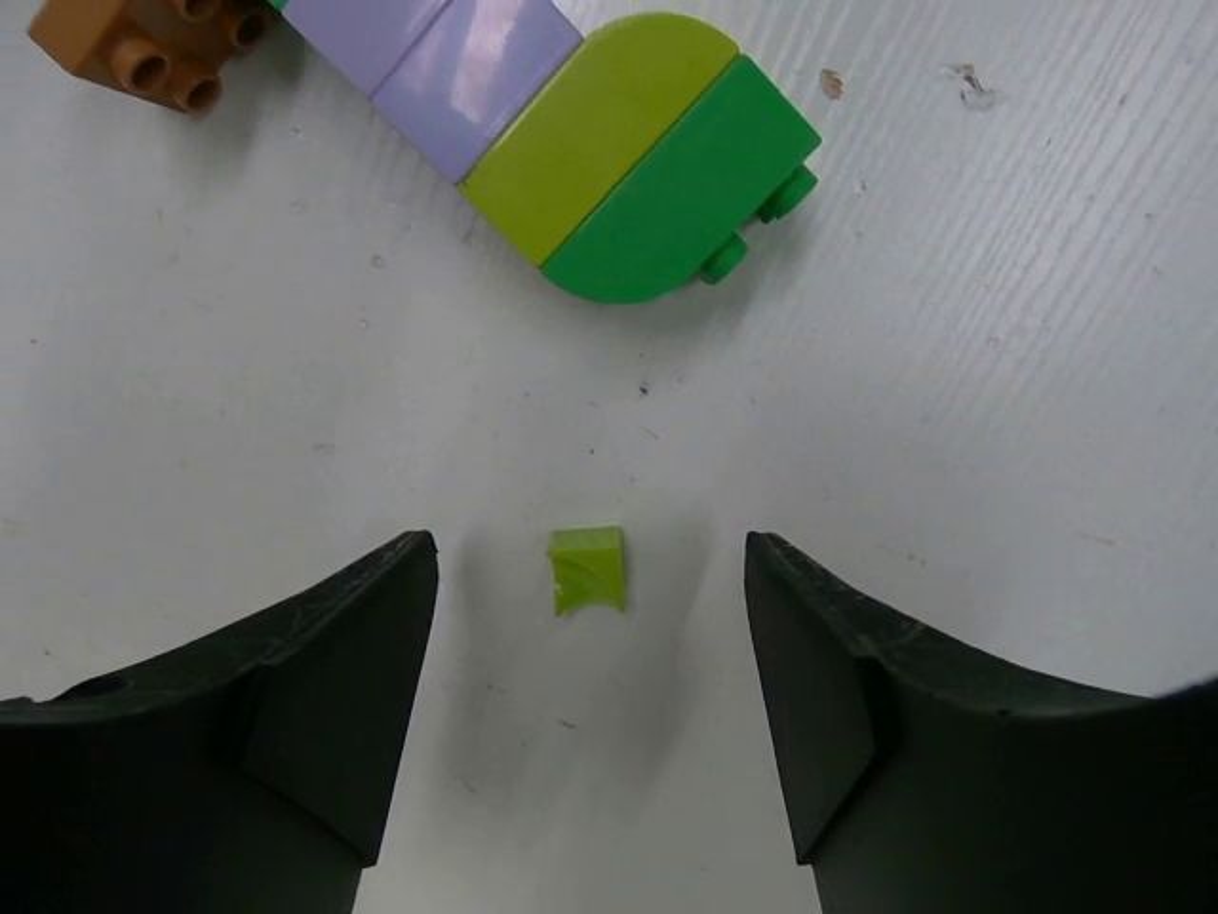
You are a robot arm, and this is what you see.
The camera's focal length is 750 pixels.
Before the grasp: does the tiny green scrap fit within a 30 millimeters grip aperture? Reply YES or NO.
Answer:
YES.
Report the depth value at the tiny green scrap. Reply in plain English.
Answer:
Depth: 164 millimeters.
